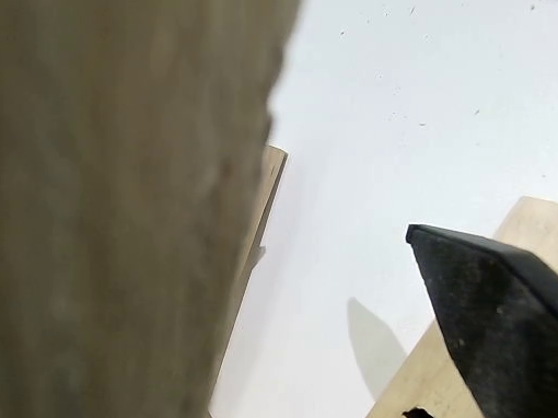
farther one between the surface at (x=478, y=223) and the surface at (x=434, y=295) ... The surface at (x=478, y=223)
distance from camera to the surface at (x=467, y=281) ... 7.9 cm
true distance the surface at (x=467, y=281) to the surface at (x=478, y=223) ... 10.9 cm
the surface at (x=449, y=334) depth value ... 8.4 cm
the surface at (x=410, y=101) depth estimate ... 21.8 cm
